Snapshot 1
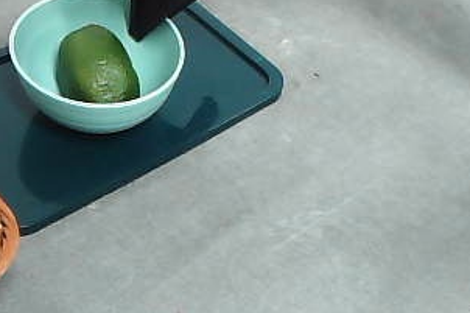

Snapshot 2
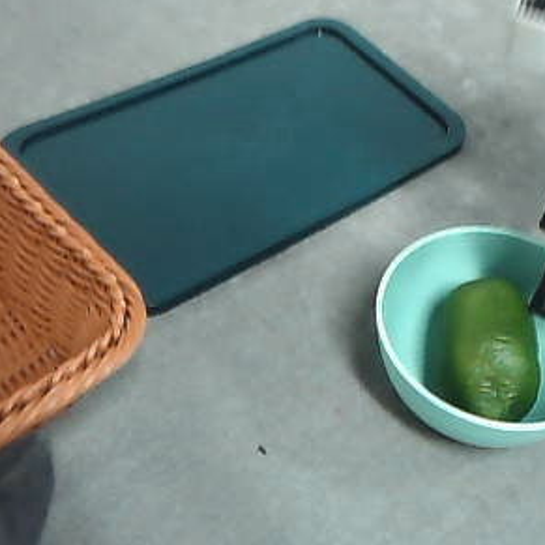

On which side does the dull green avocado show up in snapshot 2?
right

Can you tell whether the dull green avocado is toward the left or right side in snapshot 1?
left

